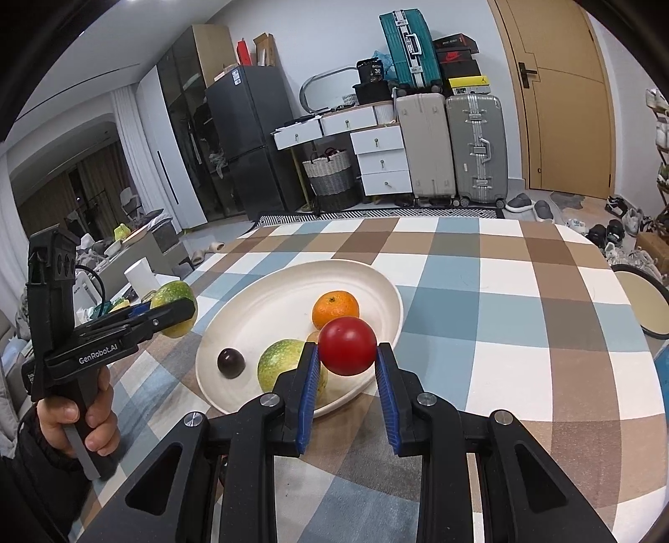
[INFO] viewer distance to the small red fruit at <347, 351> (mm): 110
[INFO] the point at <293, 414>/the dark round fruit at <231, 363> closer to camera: point at <293, 414>
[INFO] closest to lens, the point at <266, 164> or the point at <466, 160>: point at <466, 160>
